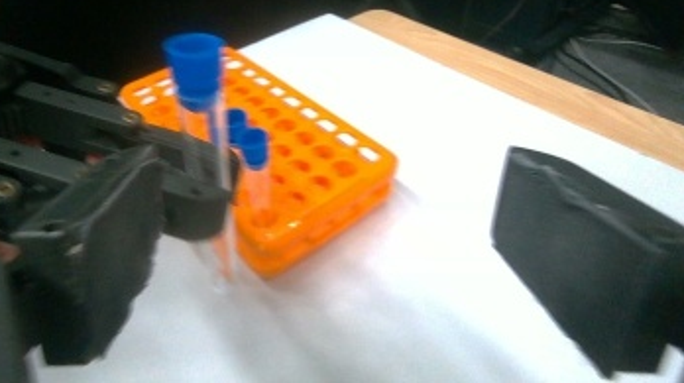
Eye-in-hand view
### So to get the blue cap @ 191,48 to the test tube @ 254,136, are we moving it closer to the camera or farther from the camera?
farther

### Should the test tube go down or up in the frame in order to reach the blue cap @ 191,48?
up

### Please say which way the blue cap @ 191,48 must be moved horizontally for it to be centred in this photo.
right

